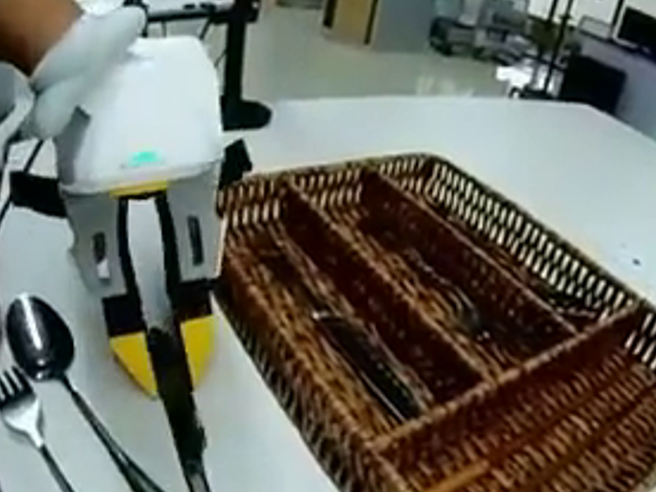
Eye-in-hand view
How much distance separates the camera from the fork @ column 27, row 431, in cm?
Somewhere near 23.6cm.

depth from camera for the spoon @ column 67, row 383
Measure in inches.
The depth is 10.9in.

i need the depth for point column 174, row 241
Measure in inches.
Estimated at 10.3in.

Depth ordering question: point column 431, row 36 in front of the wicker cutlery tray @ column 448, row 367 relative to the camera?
No.

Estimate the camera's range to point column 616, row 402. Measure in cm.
The camera is 29.2cm from point column 616, row 402.

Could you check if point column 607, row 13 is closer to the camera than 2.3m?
No.

